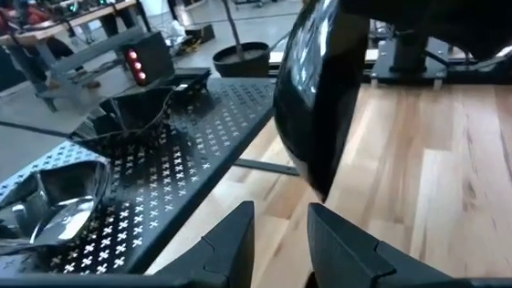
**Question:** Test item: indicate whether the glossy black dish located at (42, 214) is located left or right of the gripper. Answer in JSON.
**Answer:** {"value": "left"}

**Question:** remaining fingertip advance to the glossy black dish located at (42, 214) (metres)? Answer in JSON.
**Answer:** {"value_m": 0.088}

